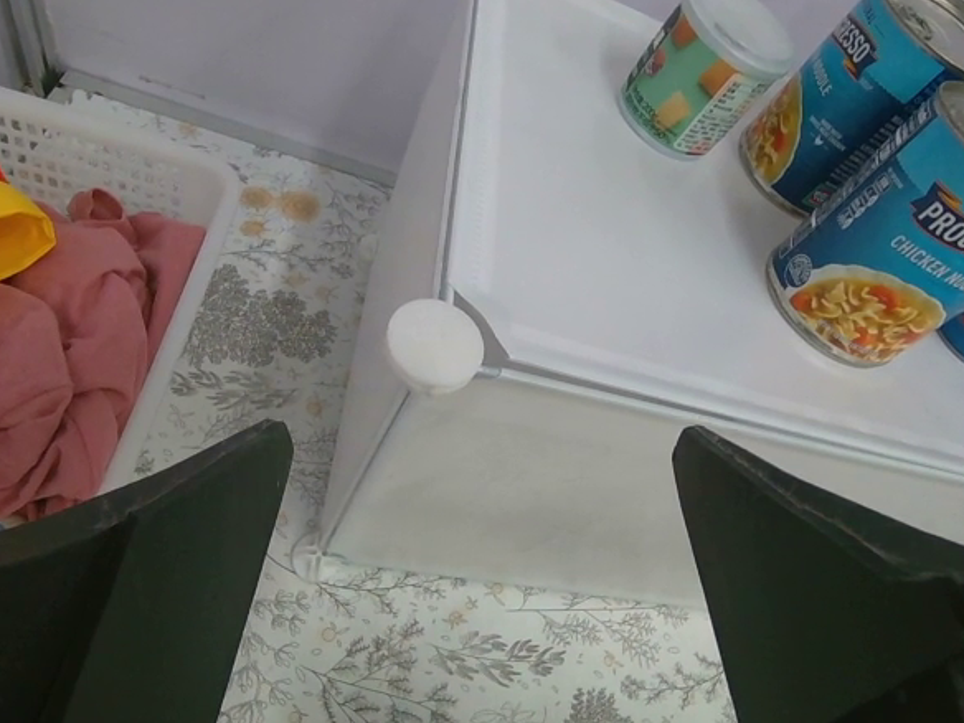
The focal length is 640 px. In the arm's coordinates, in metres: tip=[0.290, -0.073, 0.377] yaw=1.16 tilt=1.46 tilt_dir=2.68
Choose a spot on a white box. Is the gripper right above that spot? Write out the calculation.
White box: pixel (603, 259)
Where the gripper would land: (292, 659)
Gap right in the image ≈ 0.083 m
Gap up in the image ≈ 0.132 m
Image right, in the arm's axes = (cos(yaw), sin(yaw)) = (cos(1.16), sin(1.16)) = (0.399, 0.917)
Image up, in the arm's axes = (-sin(yaw), cos(yaw)) = (-0.917, 0.399)
Move = gap right · image right + gap up · image up = 0.083 · (0.399, 0.917) + 0.132 · (-0.917, 0.399) = (-0.088, 0.129) m
New position = tip + move = (0.290, -0.073) + (-0.088, 0.129) = (0.202, 0.056) m
Length of the move = √((-0.088)² + 0.129²) = 0.156 m
Lined up (within 0.02 m)? 0.156 ≥ 0.02, so no
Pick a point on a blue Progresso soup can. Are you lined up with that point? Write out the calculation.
Blue Progresso soup can: pixel (910, 243)
Where the gripper would land: (292, 659)
Gap right in the image ≈ 0.197 m
Gap up in the image ≈ 0.124 m
Image right, in the arm's axes = (cos(yaw), sin(yaw)) = (cos(1.16), sin(1.16)) = (0.399, 0.917)
Image up, in the arm's axes = (-sin(yaw), cos(yaw)) = (-0.917, 0.399)
Move = gap right · image right + gap up · image up = 0.197 · (0.399, 0.917) + 0.124 · (-0.917, 0.399) = (-0.035, 0.230) m
New position = tip + move = (0.290, -0.073) + (-0.035, 0.230) = (0.255, 0.157) m
Length of the move = √((-0.035)² + 0.230²) = 0.233 m
Lined up (within 0.02 m)? 0.233 ≥ 0.02, so no
